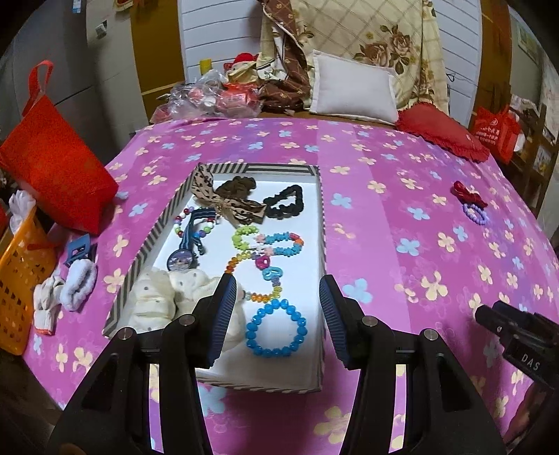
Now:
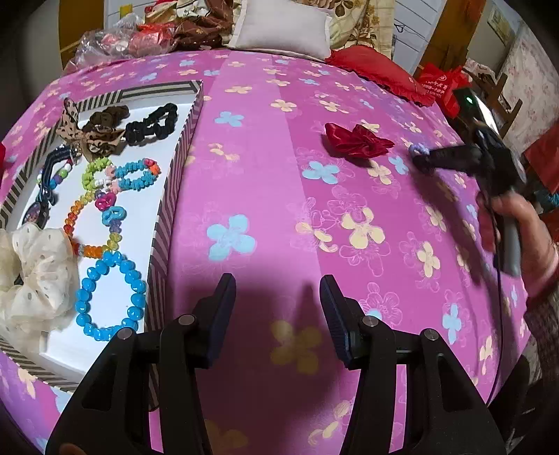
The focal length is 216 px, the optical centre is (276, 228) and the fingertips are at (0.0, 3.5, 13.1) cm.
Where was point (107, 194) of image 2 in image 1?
[263, 256]
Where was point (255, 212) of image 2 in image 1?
[370, 276]
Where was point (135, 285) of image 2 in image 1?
[299, 322]
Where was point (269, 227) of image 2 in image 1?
[379, 287]
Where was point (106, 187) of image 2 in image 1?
[260, 250]
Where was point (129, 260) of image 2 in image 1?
[291, 305]
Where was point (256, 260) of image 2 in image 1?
[372, 308]
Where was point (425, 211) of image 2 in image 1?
[477, 269]
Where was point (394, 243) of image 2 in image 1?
[453, 295]
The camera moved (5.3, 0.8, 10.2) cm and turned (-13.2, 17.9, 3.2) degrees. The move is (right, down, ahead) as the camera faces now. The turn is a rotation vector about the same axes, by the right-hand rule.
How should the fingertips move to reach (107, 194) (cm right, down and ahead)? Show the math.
In image 1: (263, 256)
Lens distortion: too large to triangulate
Estimated depth ≈ 14.5 cm
Right of the camera ≈ -14.8 cm
Down from the camera ≈ -3.0 cm
From the fingertips = (right, down, depth) - fingertips = (-14.8, -3.0, 14.5) - (0.0, 3.5, 13.1) = (-14.8, -6.5, 1.4) cm
Between the fingers? no
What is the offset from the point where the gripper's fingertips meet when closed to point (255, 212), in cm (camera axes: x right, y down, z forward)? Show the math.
In image 1: (370, 276)
Lens distortion: too large to triangulate
Estimated depth ≈ 17.4 cm
Right of the camera = (x - centre x) · depth / focal length = (255 - 276) · 17.4 / 216 = -1.7 cm
Down from the camera = (y - centre y) · depth / focal length = (212 - 228) · 17.4 / 216 = -1.3 cm
From the fingertips = (right, down, depth) - fingertips = (-1.7, -1.3, 17.4) - (0.0, 3.5, 13.1) = (-1.7, -4.8, 4.3) cm
Between the fingers? no
